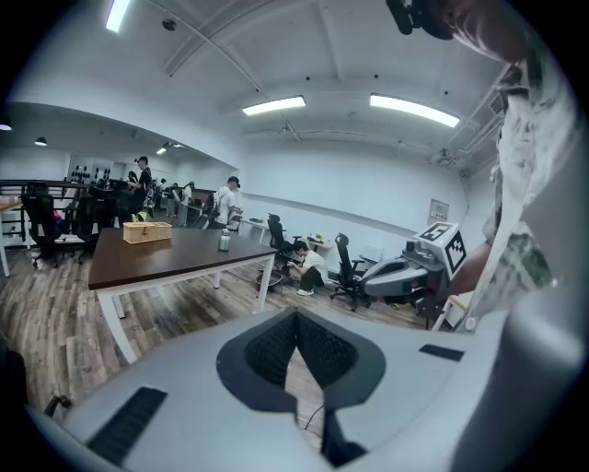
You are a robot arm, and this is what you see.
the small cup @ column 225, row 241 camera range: 0.9 m
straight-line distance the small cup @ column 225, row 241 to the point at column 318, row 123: 3.3 m
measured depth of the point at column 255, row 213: 3.9 m
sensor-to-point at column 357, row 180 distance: 2.8 m
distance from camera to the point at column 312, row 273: 2.1 m
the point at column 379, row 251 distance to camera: 2.2 m
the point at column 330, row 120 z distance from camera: 2.5 m
